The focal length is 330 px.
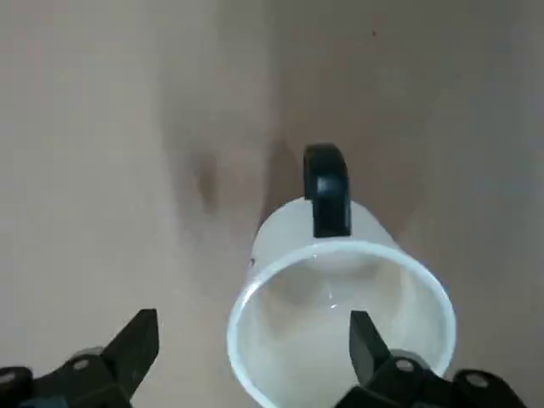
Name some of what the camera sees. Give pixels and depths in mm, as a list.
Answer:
- white mug (340, 314): 213 mm

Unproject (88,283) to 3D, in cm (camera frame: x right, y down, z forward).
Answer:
(-12.9, 5.2, 22.9)

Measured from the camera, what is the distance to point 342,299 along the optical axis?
0.712 ft

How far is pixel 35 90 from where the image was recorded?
19.0 centimetres

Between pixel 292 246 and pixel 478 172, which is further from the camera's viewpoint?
pixel 478 172

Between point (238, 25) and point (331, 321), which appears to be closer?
point (238, 25)

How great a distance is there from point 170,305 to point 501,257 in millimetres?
228

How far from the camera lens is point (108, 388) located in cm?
7.9

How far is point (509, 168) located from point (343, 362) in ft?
0.503

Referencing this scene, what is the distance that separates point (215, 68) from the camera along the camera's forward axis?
18.5 cm

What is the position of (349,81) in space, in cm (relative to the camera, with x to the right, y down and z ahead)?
(4.3, -7.2, 18.6)

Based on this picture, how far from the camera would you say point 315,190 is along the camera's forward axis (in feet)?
0.424

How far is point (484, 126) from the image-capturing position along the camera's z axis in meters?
0.192

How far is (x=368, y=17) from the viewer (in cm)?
17.6

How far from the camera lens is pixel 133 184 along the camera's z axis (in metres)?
0.207

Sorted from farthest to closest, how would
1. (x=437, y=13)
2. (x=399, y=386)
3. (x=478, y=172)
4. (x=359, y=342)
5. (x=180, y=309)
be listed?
(x=180, y=309), (x=478, y=172), (x=437, y=13), (x=359, y=342), (x=399, y=386)

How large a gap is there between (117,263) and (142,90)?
0.115 metres

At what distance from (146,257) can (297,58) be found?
6.22 inches
